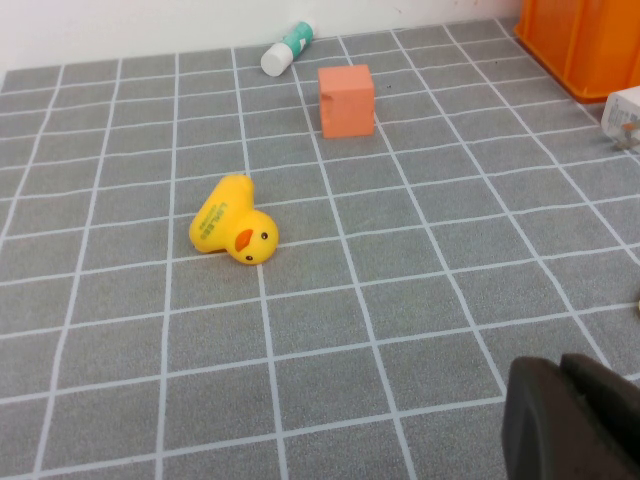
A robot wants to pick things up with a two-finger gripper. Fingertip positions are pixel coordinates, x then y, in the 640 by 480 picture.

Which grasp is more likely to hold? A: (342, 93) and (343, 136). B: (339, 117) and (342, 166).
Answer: A

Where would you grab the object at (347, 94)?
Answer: [[306, 116], [385, 111]]

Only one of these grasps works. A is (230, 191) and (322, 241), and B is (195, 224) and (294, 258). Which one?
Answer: B

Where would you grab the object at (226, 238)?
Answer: [[173, 251], [295, 230]]

